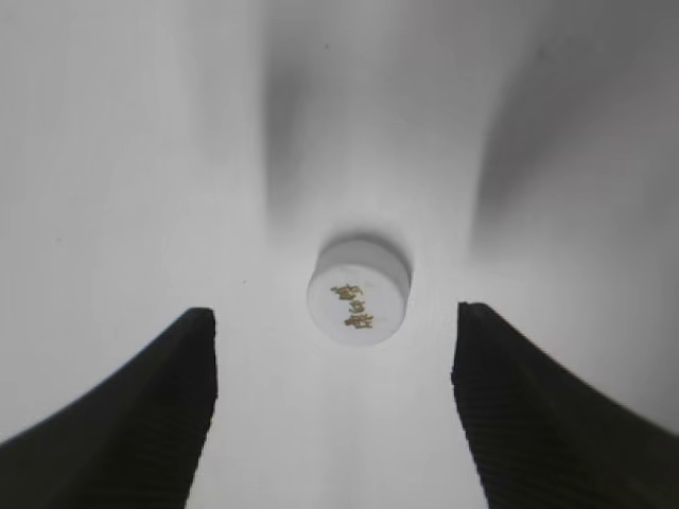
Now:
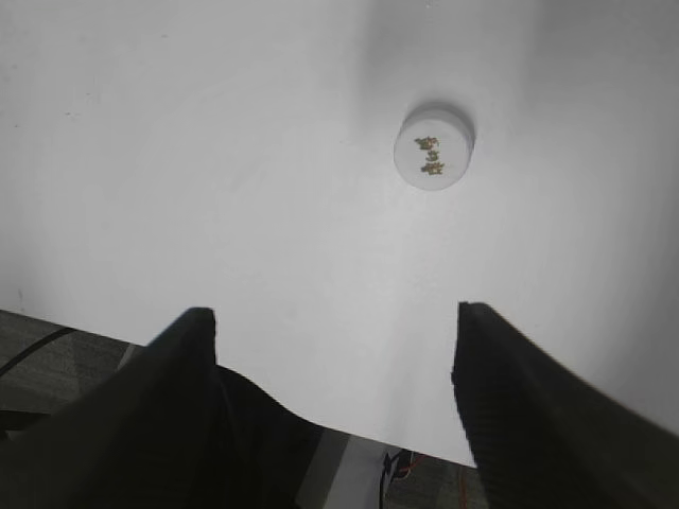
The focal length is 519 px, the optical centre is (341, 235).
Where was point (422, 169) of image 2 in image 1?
[346, 322]
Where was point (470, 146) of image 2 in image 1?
[404, 293]
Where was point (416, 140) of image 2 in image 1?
[333, 289]
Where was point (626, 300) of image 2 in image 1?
hidden
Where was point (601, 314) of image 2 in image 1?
hidden
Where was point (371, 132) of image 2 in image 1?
[280, 266]
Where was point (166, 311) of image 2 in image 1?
hidden
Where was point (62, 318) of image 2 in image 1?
out of view
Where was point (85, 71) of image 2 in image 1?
out of view
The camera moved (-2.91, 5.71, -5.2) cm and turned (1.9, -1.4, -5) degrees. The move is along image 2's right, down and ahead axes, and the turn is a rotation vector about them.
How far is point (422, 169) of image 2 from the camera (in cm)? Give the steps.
Same point in image 1: (346, 322)
Lens distortion: small
With the camera's turn undone = (346, 322) rotated by (-1.9, 1.4, 5) degrees = (350, 340)
Disparity in y = 340 - 169 = 171 px
Pixels from centre = 340 - 235 = 105 px
Depth = (focal length · move down - pixels from centre · move ahead) / disparity = (519 · 5.71 - 105 · (-5.2)) / 171 = (2963.49 - (-546)) / 171 = 3509.49 / 171 = 20.5 cm
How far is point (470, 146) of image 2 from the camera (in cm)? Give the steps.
Same point in image 1: (404, 293)
Lens distortion: small
With the camera's turn undone = (404, 293) rotated by (-1.9, 1.4, 5) degrees = (411, 317)
Disparity in y = 317 - 146 = 171 px
Pixels from centre = 317 - 235 = 82 px
Depth = (focal length · move down - pixels from centre · move ahead) / disparity = (519 · 5.71 - 82 · (-5.2)) / 171 = (2963.49 - (-426.4)) / 171 = 3389.89 / 171 = 19.8 cm
